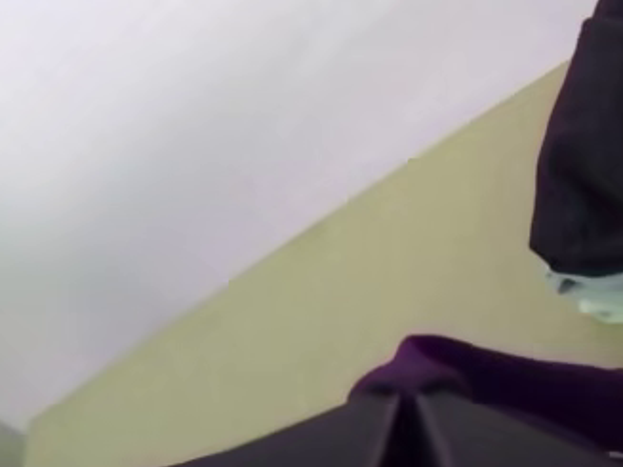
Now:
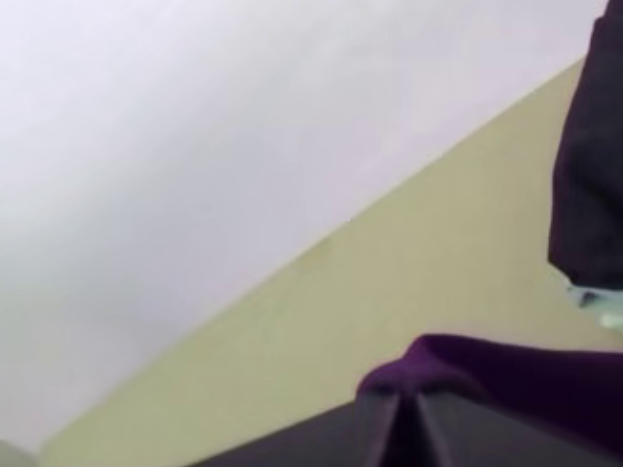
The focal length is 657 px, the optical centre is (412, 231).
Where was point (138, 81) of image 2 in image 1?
[140, 64]
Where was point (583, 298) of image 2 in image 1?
[562, 284]
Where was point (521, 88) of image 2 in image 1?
[514, 84]
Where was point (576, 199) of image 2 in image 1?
[557, 189]
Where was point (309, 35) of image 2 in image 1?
[308, 26]
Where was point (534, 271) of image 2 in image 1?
[515, 257]
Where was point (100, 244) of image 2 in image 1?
[96, 224]
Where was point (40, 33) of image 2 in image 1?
[47, 15]
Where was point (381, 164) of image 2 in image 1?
[374, 154]
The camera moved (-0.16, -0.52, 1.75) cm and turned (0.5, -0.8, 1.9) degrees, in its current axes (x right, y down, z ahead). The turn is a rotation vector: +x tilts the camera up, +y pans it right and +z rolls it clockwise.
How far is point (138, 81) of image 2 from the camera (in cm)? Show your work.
Same point in image 1: (140, 64)
Lens distortion: too large to triangulate
Depth by eye ≈ 56.8 cm
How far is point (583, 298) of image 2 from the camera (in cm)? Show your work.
Same point in image 1: (562, 284)
Lens distortion: small
Corrected for the turn = (562, 284) rotated by (-0.5, 0.8, -1.9) degrees = (574, 285)
Parallax in y = 285 - 298 = -13 px
Pixels from centre = 285 - 231 = 54 px
Depth = (focal length · move down - pixels from centre · move ahead) / parallax = (657 · (-0.52) - 54 · 1.75) / (-13) = (-341.64 - 94.5) / (-13) = -436.14 / (-13) = 33.5 cm
